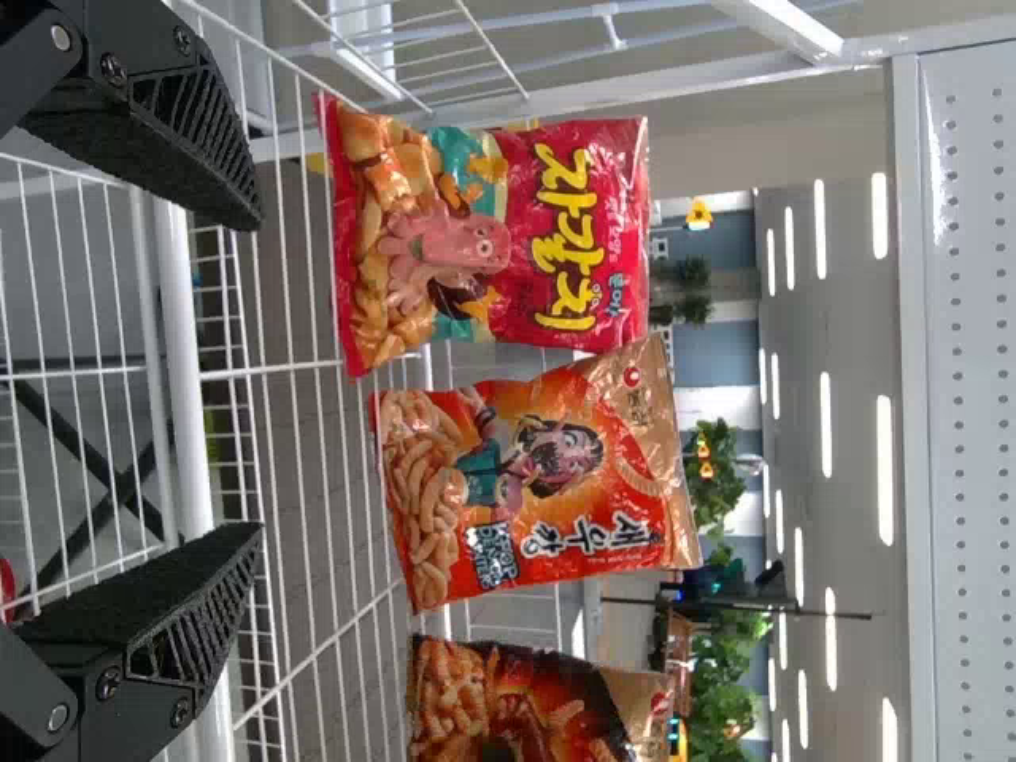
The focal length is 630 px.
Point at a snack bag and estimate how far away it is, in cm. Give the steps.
Pixel: (545, 480)
Edge pixels: (387, 501), (678, 451)
Size in the image = √((678 − 387)² + (501 − 451)²) = 295 px
True size ≈ 20.6 cm
Distance = focal length × true size / size in the image = 630 × 20.6 / 295 = 44.0 cm
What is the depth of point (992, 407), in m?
0.398
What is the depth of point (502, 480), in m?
0.423
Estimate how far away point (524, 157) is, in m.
0.398
